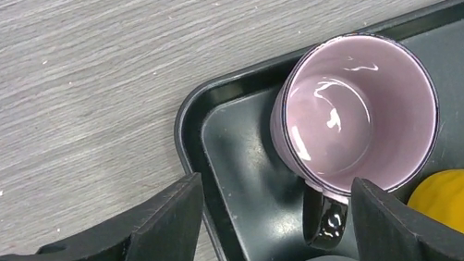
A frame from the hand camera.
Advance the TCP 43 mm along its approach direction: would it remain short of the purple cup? Yes
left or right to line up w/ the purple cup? right
